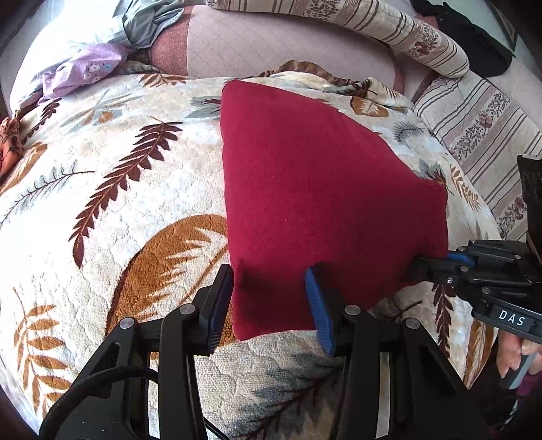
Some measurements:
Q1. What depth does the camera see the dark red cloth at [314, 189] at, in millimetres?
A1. The depth is 139 mm.

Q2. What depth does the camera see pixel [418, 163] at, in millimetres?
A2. The depth is 320 mm.

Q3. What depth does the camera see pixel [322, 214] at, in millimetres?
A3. The depth is 133 mm.

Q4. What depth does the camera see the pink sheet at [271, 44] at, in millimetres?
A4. The depth is 363 mm.

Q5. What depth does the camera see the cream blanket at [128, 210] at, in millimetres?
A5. The depth is 166 mm.

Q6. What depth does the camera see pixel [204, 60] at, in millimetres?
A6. The depth is 358 mm.

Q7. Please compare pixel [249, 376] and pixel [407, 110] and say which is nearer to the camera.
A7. Pixel [249, 376] is closest.

